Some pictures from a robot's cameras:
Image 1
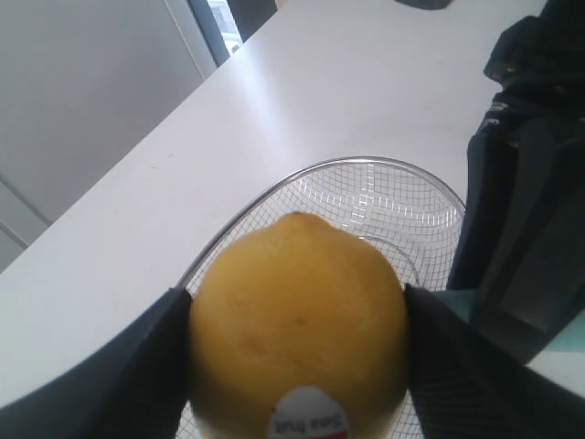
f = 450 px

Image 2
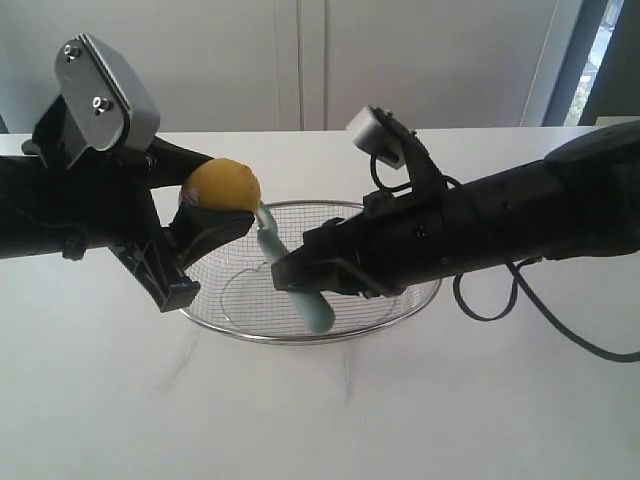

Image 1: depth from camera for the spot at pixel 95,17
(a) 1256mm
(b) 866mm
b
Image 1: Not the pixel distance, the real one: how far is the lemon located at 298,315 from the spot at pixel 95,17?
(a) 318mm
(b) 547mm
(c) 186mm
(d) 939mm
d
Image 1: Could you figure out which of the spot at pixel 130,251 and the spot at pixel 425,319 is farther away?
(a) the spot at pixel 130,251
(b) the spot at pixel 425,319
a
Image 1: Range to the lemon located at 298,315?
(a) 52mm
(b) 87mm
b
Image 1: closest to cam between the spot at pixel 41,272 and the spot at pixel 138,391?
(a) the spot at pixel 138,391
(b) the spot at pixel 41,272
a
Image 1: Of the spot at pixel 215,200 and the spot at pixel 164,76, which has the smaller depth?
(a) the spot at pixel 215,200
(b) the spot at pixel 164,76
a
